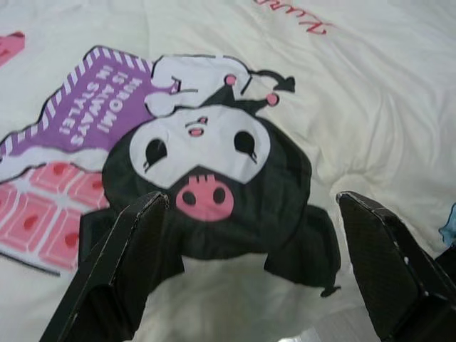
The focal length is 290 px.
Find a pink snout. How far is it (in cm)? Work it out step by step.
Location: (206, 199)
Opposite edges: (187, 185), (229, 215)
Size in pixels = √((229 - 187)² + (215 - 185)²) = 52 px
Actual size ≈ 3.5 cm
Depth = focal length · actual size / size in pixels = 290 · 3.5 / 52 = 19.5 cm
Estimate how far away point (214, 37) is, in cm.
28.2
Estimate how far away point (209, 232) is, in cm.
19.2
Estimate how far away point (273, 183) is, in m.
0.211
